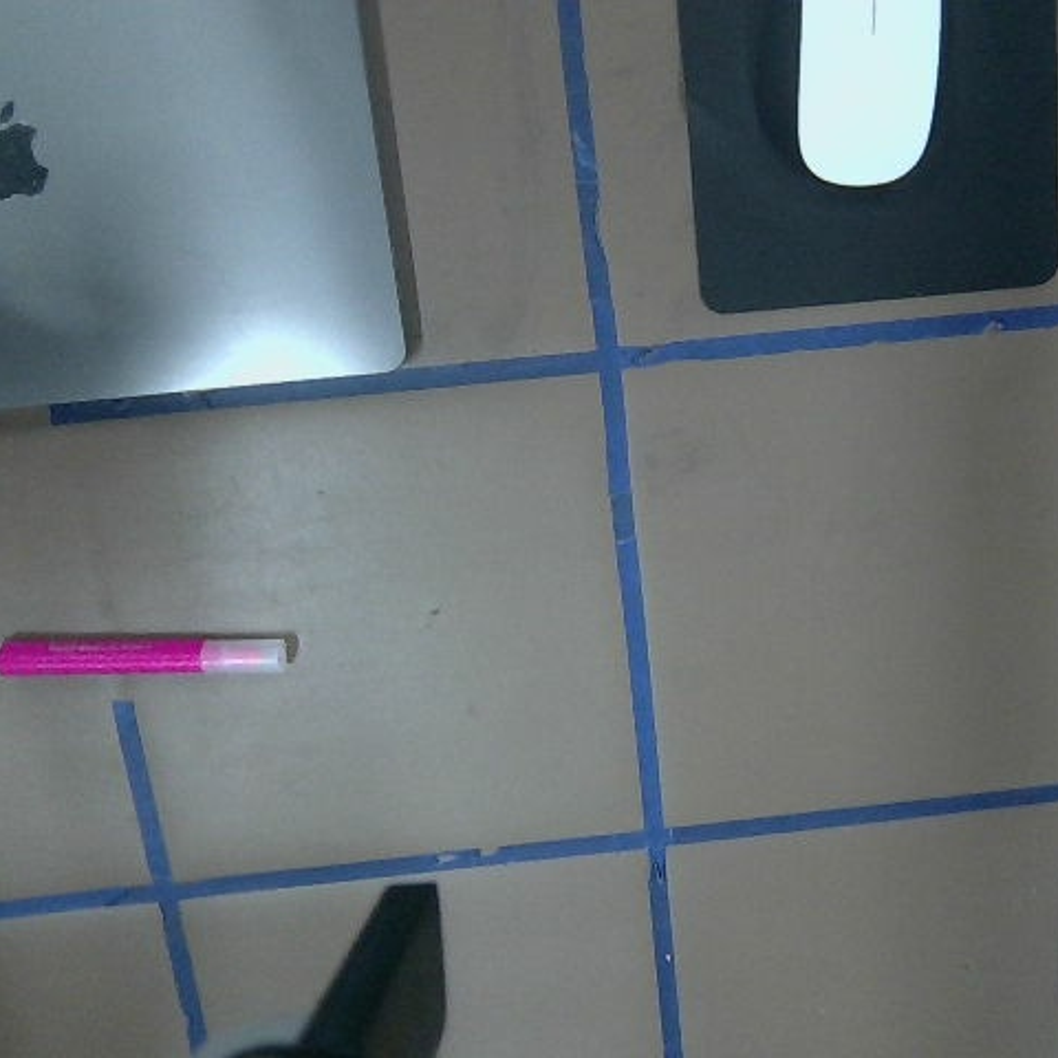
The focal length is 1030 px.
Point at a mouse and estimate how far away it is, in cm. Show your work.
Location: (869, 54)
Opposite edges: (799, 93), (935, 93)
Span in pixels = 935 - 799 = 136 px
Physical span ≈ 5.7 cm
Depth = focal length · physical span / span in pixels = 1030 · 5.7 / 136 = 43.2 cm
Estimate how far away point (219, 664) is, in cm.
47.7
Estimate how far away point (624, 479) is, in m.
0.480
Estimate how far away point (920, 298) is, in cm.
46.9
